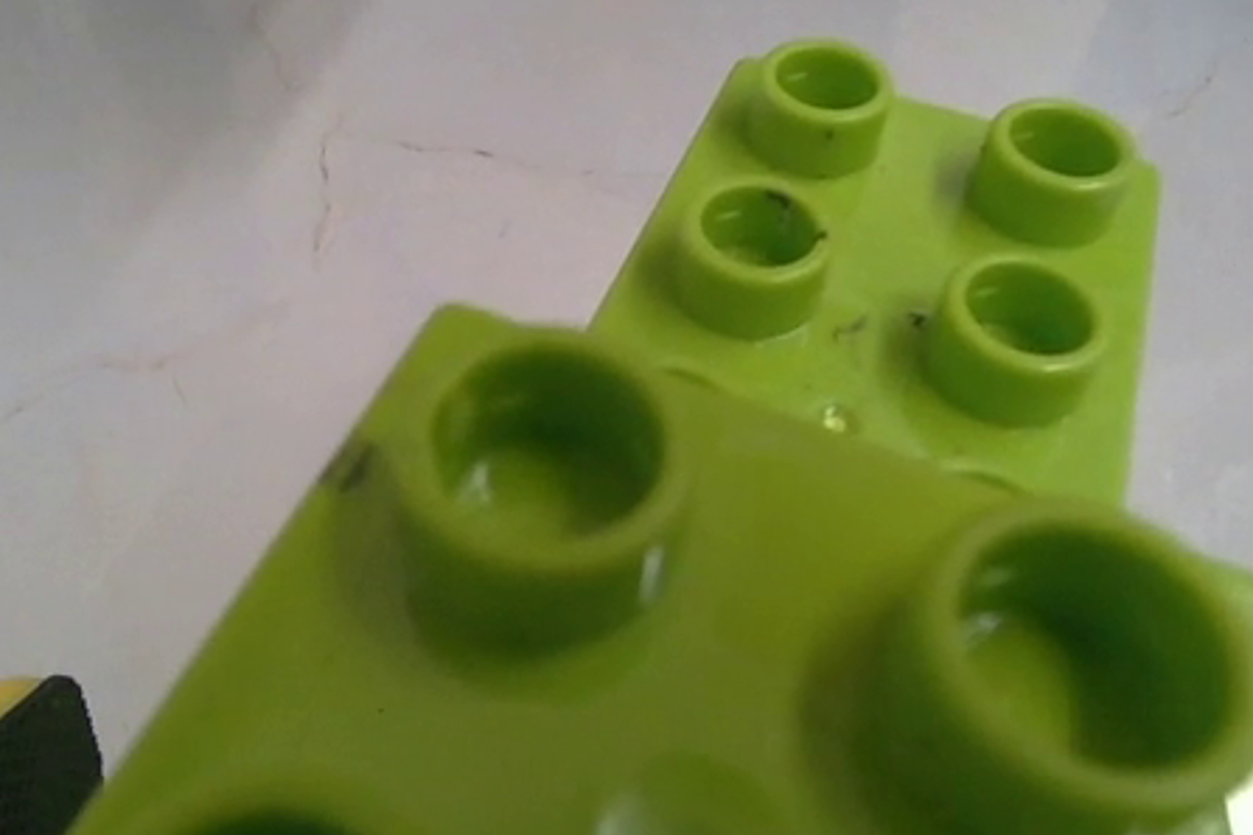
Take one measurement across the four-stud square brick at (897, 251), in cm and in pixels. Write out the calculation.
Physical size ≈ 3.1 cm
Endpoints: (671, 184), (1144, 324)
Size in pixels = √((1144 − 671)² + (324 − 184)²) = 493 px
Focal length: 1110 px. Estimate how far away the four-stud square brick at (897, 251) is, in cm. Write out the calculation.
Depth = focal length × physical size ÷ size in pixels = 1110 × 3.1 ÷ 493 = 7.0 cm
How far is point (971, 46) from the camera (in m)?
0.268
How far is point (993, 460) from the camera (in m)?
0.063
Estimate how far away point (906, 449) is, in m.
0.063
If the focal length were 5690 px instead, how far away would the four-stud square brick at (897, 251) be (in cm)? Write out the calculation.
Depth = focal length × physical size ÷ size in pixels = 5690 × 3.1 ÷ 493 = 35.8 cm
